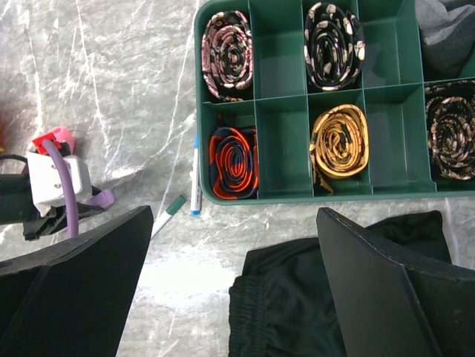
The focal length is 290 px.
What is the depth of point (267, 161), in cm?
39.2
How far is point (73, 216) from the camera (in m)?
0.275
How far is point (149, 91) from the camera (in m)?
0.439
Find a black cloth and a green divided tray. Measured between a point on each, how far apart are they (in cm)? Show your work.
Black cloth: at (283, 314), depth ≈ 35.0 cm
Green divided tray: at (284, 107), depth ≈ 36.9 cm
Gap across the image ≈ 25.3 cm
Depth gap = 36.9 − 35.0 = 1.9 cm
Straight-line distance = √(gap across the image² + depth gap²) = √(25.3² + 1.9²) = 25.4 cm
